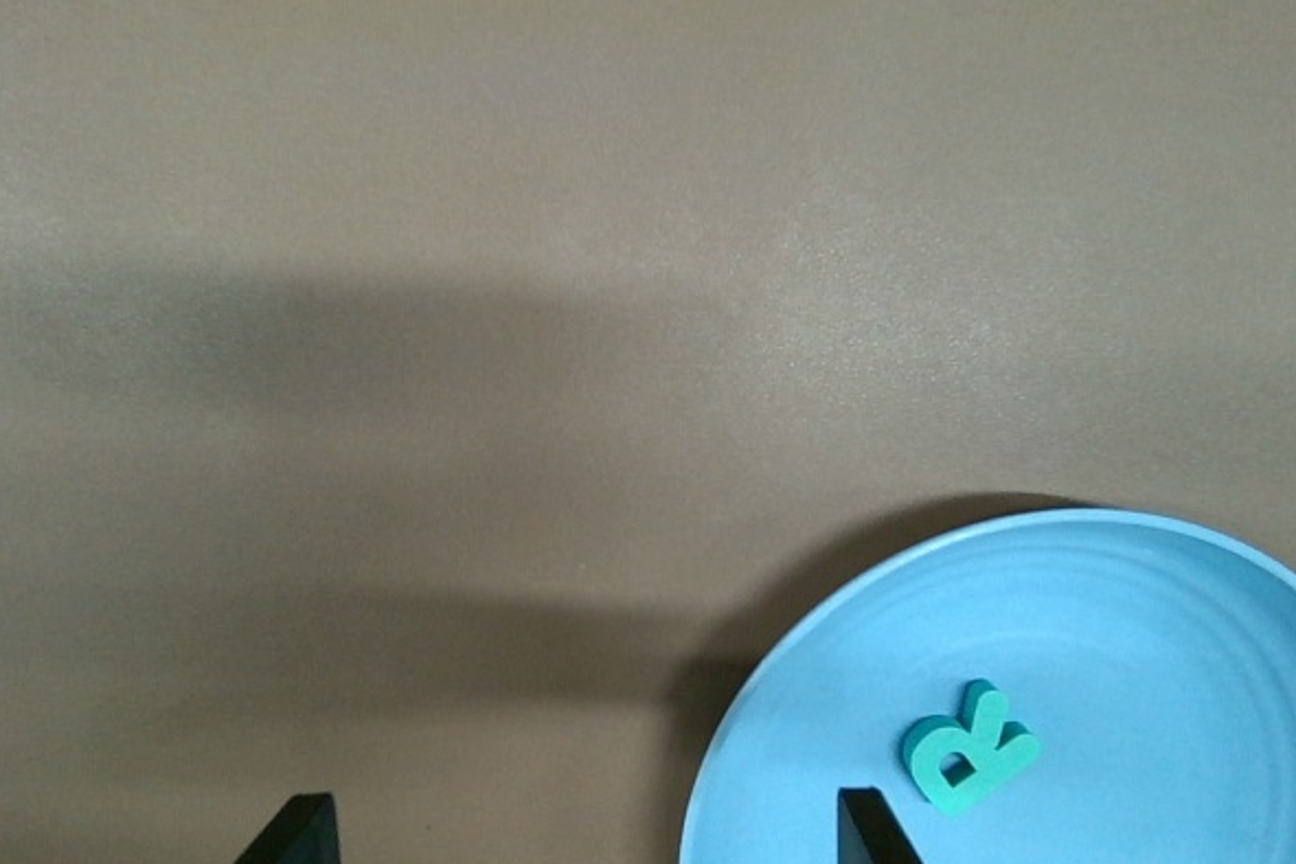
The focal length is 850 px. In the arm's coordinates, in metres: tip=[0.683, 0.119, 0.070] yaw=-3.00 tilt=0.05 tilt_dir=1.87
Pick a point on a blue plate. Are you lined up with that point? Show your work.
Blue plate: at (1169, 663)
Going straight down, the gripper lands at: (601, 662)
Error right in the image ≈ 0.158 m
Error up in the image ≈ -0.002 m
Image right, in the arm's axes = (cos(yaw), sin(yaw)) = (cos(-3.00), sin(-3.00)) = (-0.990, -0.141)
Image up, in the arm's axes = (-sin(yaw), cos(yaw)) = (0.141, -0.990)
Move = error right * image right + error up * image up = 0.158 * (-0.990, -0.141) + (-0.002) * (0.141, -0.990) = (-0.157, -0.020) m
Target = tip + move = (0.683, 0.119) + (-0.157, -0.020) = (0.526, 0.099) m
Distance to move = sqrt((-0.157)^2 + (-0.020)^2) = 0.158 m
Lined up (within 0.02 m)? 0.158 >= 0.02, so no
